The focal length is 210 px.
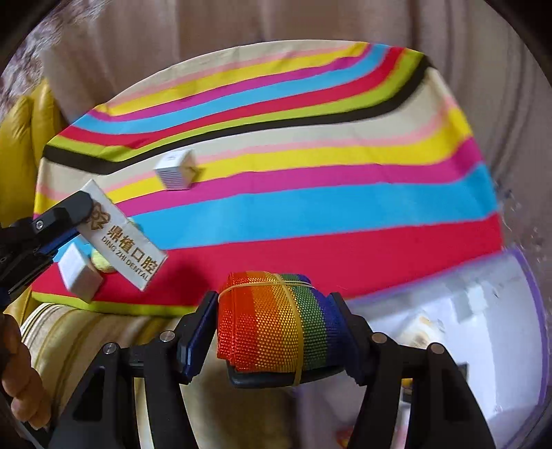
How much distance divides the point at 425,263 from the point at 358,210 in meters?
0.09

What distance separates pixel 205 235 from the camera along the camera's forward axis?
0.706 ft

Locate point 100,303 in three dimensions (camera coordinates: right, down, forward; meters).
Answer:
(-0.198, 0.074, 0.177)

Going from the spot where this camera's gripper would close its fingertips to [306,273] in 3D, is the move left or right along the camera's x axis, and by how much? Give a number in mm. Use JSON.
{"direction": "right", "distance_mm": 27}

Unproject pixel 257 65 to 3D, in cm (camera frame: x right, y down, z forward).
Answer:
(-4.1, -46.1, 42.7)

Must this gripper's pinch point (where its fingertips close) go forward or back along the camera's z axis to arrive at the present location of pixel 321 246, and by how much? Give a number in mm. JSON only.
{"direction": "forward", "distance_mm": 59}

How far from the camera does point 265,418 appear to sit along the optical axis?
0.10 m

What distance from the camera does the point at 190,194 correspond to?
10.23 inches

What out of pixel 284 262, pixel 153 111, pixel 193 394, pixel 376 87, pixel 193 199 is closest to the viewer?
pixel 193 394

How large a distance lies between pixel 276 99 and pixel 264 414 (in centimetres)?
53.5

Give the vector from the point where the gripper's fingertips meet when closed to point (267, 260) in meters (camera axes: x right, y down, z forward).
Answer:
(-0.006, -0.017, 0.058)

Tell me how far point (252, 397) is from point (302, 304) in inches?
3.16

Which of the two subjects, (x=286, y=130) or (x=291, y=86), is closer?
(x=286, y=130)

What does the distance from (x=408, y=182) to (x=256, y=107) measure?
0.36 m

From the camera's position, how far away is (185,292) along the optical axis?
179 millimetres

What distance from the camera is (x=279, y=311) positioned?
0.292ft

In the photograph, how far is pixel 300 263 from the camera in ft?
0.60

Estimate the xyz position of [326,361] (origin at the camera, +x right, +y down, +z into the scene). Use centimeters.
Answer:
(2.3, 5.3, 8.0)

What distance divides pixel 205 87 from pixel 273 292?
0.59 meters

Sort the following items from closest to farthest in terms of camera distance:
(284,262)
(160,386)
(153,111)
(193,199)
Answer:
(160,386) < (284,262) < (193,199) < (153,111)

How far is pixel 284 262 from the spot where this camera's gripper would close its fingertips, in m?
0.06

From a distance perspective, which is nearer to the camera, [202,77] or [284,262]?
[284,262]

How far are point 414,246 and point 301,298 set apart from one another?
145 mm

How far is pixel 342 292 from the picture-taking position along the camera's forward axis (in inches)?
6.33

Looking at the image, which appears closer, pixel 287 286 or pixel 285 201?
pixel 287 286

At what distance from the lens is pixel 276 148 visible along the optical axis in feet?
0.97

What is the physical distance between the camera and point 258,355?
7.6 centimetres
